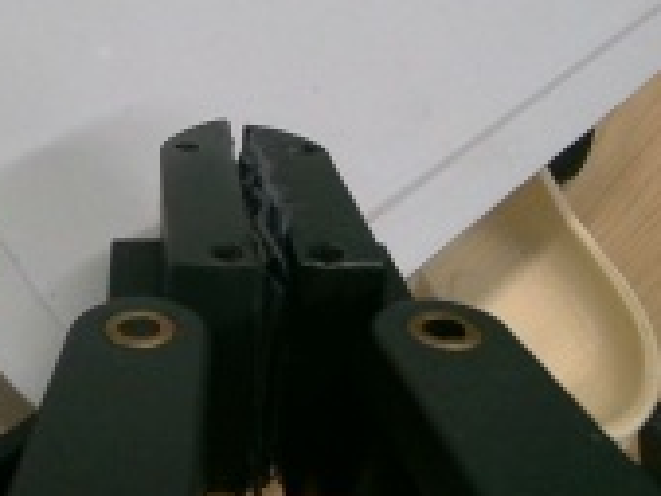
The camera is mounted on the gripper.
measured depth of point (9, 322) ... 91 mm
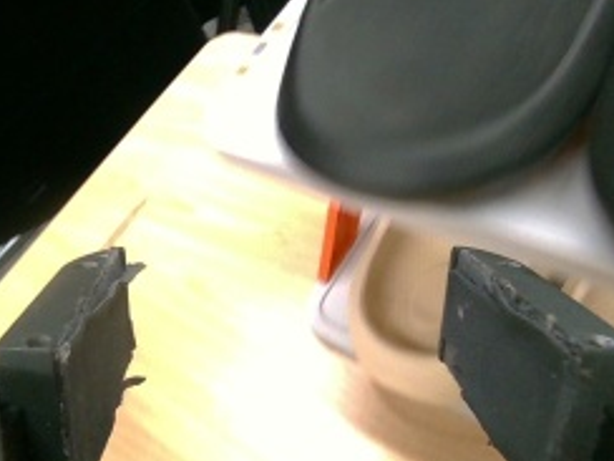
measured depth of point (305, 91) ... 199 mm
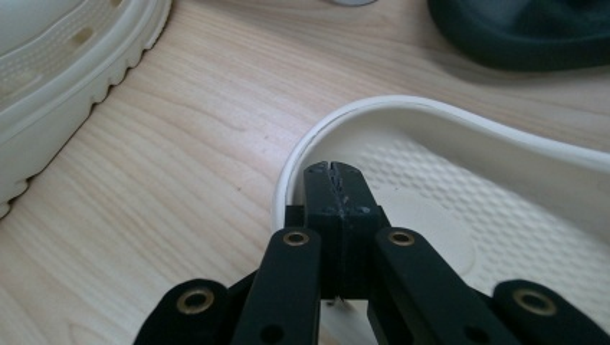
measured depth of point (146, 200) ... 167 mm
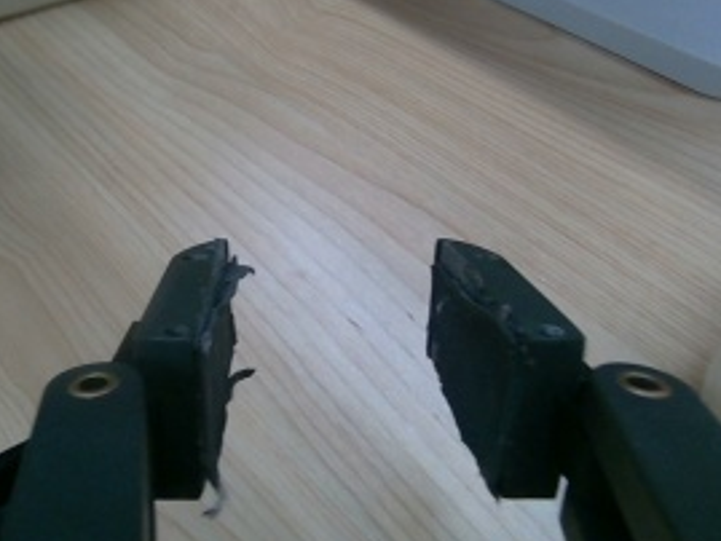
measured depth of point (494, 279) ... 92 mm
